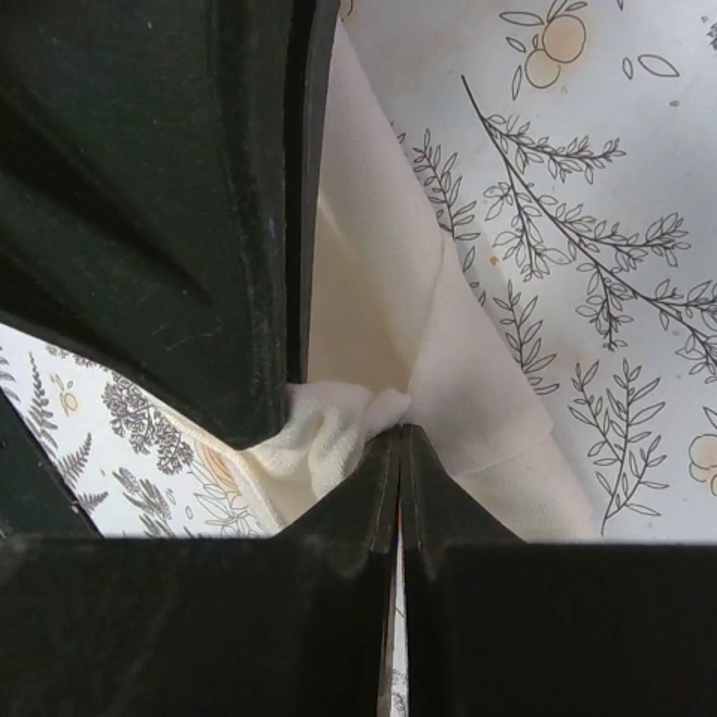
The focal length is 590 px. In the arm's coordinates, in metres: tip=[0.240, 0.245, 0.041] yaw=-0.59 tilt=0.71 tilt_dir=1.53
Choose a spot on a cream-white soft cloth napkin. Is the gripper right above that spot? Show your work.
Cream-white soft cloth napkin: pixel (401, 324)
Where the gripper would land: (442, 405)
Gap right in the picture ≈ -0.006 m
Gap up in the picture ≈ 0.026 m
Picture right, in the arm's axes = (cos(yaw), sin(yaw)) = (cos(-0.59), sin(-0.59)) = (0.831, -0.556)
Picture up, in the arm's axes = (-sin(yaw), cos(yaw)) = (0.556, 0.831)
Move = gap right × picture right + gap up × picture up = -0.006 × (0.831, -0.556) + 0.026 × (0.556, 0.831) = (0.009, 0.025) m
Goal = tip + move = (0.240, 0.245) + (0.009, 0.025) = (0.249, 0.270) m
Distance to move = √(0.009² + 0.025²) = 0.027 m
Lined up (within 0.02 m)? 0.027 ≥ 0.02, so no
